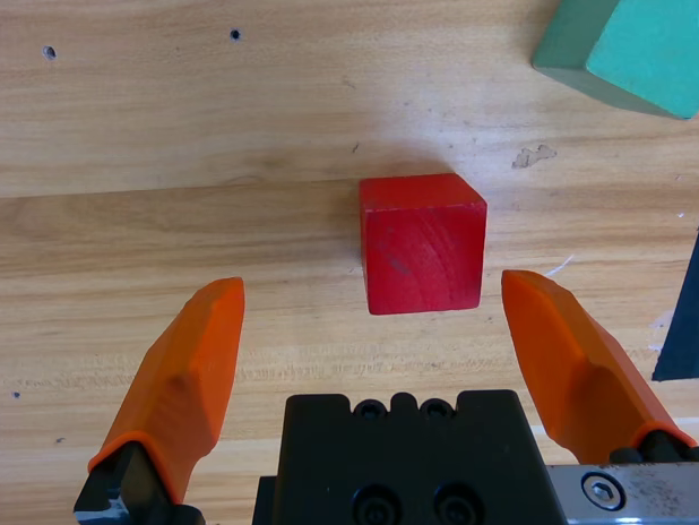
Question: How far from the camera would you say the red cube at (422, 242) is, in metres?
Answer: Somewhere near 0.147m.

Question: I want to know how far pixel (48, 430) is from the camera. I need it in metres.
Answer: Approximately 0.233m.

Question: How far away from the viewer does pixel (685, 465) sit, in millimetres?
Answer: It's about 72mm away.

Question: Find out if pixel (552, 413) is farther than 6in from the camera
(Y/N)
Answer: N

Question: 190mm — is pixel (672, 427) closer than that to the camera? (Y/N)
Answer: Y

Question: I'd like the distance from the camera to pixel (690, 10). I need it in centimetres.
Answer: That's 12.2cm.

